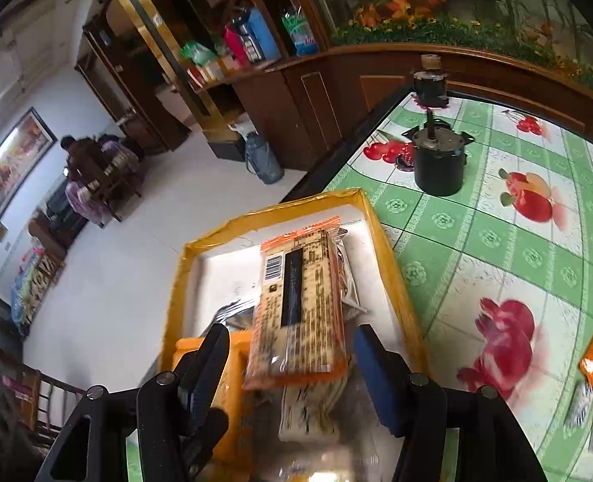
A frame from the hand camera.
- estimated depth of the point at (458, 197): 22.8 centimeters
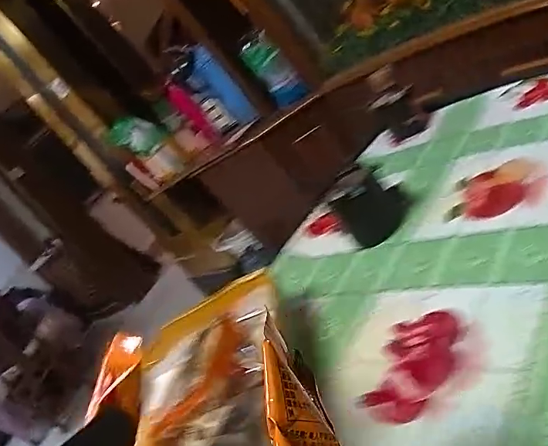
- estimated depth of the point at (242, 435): 28.0 centimeters
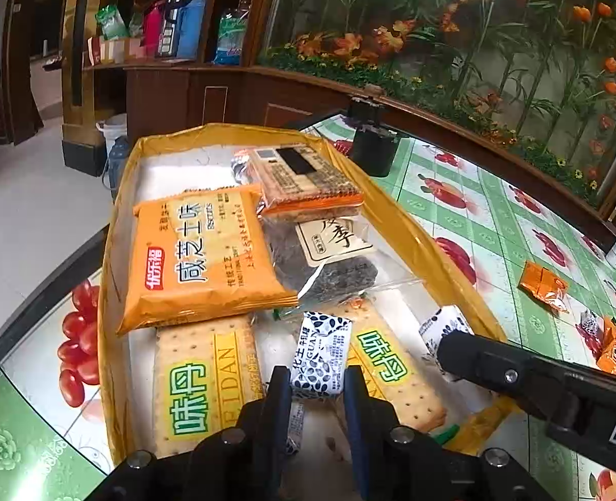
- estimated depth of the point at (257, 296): 13.2 centimeters
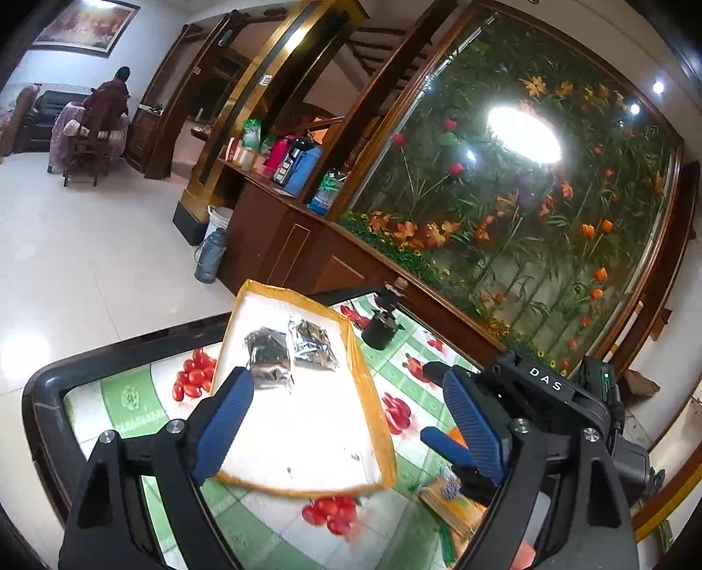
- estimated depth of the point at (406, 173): 141.0 centimeters
